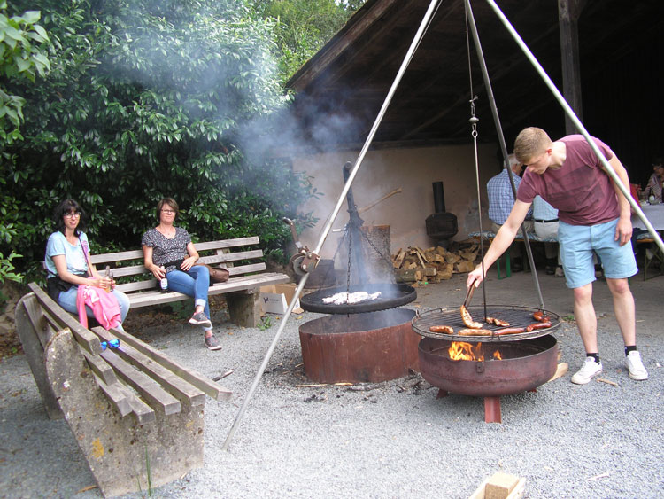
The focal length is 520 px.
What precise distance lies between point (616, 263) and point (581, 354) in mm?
1114

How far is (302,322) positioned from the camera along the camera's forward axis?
6.51 meters

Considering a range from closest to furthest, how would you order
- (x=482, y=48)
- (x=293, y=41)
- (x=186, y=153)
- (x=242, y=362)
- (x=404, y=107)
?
(x=242, y=362) < (x=186, y=153) < (x=482, y=48) < (x=404, y=107) < (x=293, y=41)

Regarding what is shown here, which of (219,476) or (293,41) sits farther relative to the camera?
(293,41)

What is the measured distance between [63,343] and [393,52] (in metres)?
6.18

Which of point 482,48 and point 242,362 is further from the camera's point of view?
point 482,48

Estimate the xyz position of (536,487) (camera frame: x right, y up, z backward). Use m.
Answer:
(0.99, -1.14, -2.52)

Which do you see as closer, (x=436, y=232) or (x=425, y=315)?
(x=425, y=315)

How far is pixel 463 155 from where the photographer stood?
11.9 meters

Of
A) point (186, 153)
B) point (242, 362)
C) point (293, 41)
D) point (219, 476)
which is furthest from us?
point (293, 41)

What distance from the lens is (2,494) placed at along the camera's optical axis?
111 inches

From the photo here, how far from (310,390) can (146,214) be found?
374cm

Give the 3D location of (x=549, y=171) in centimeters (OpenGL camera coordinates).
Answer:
(149, 53, -357)

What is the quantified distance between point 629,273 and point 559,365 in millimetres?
865

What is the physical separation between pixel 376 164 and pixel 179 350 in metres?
6.23

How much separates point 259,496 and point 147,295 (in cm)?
338

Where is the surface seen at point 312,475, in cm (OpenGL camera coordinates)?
(-10, -122, -281)

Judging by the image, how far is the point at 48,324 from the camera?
3832 millimetres

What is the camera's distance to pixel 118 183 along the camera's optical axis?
21.1 feet

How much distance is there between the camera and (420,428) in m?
3.28

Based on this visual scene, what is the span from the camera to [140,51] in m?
5.89

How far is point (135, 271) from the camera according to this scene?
19.2 feet

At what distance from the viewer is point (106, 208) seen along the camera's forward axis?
6.50 metres
